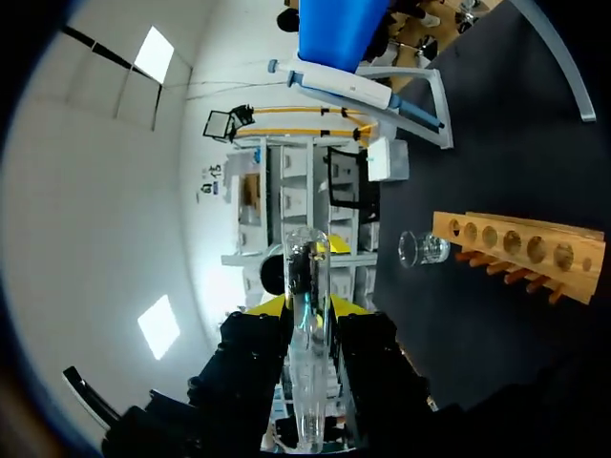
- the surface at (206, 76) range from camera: 1.9 meters
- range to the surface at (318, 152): 2.1 meters
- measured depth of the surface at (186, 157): 2.1 meters
